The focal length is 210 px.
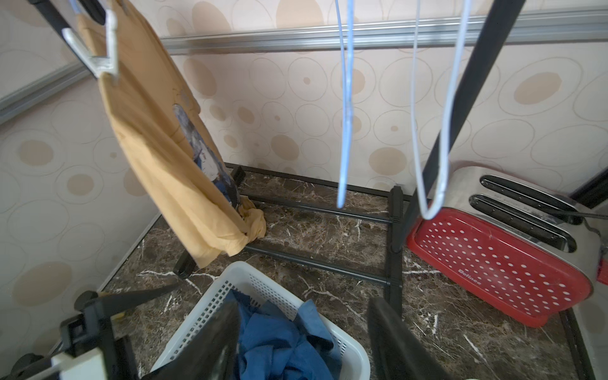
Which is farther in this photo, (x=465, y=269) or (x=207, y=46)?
(x=207, y=46)

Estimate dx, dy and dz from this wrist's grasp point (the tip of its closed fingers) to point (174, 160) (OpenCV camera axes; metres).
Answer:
(-0.154, -0.081, 0.156)

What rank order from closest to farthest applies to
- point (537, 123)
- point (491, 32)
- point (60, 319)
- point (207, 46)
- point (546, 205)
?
point (491, 32) < point (546, 205) < point (537, 123) < point (207, 46) < point (60, 319)

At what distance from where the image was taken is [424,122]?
0.509m

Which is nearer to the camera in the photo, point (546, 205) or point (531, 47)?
point (531, 47)

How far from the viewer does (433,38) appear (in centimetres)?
36.3

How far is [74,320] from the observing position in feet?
0.669

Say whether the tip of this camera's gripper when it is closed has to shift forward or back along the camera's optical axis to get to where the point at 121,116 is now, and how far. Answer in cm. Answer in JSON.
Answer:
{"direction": "forward", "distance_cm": 10.9}

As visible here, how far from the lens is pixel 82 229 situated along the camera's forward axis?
0.608 metres

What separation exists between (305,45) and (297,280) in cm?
51.6

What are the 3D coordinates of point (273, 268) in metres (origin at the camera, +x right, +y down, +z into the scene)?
(-0.081, 0.207, 0.588)

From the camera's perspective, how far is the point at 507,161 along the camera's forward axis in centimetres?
50.6

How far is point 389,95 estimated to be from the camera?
0.490 m

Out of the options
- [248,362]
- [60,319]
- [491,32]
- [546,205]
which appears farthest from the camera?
[60,319]

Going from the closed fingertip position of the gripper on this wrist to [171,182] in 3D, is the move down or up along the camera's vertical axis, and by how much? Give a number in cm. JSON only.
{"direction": "up", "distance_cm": 5.7}

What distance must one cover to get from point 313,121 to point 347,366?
21.40 inches

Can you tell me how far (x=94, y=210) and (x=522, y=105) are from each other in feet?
3.586

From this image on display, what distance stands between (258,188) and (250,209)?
0.359ft

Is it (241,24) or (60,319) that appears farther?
(60,319)

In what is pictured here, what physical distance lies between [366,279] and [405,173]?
0.317 metres

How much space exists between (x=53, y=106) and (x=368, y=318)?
80.6 cm

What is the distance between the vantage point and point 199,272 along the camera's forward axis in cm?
61.1

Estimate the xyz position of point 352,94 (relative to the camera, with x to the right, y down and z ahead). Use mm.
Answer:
(121, -214, 516)

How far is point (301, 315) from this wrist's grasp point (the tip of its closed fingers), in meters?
0.369

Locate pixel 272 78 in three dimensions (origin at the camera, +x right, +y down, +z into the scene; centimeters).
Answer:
(-8.0, -26.9, 55.6)

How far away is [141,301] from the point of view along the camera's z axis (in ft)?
0.755

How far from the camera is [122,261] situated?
0.720m
